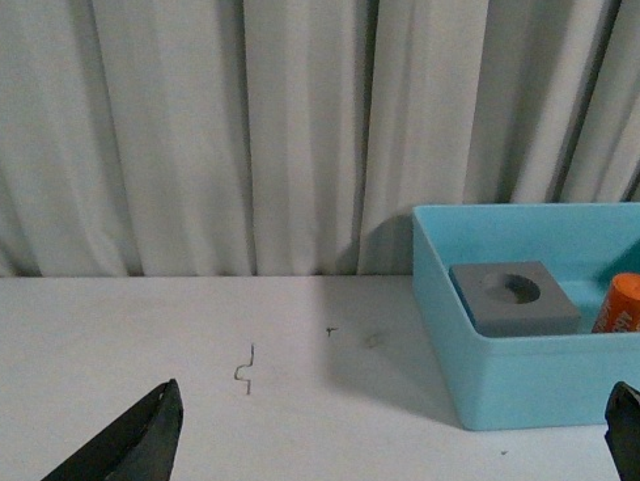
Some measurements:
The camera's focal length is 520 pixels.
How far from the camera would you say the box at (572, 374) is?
Roughly 381 mm.
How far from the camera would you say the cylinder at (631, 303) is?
Roughly 430 mm.
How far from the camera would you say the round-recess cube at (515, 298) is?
Roughly 459 mm.
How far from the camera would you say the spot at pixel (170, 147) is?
Roughly 543 mm.
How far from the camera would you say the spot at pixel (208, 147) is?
Roughly 547 mm.
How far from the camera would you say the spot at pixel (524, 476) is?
Roughly 377 mm.
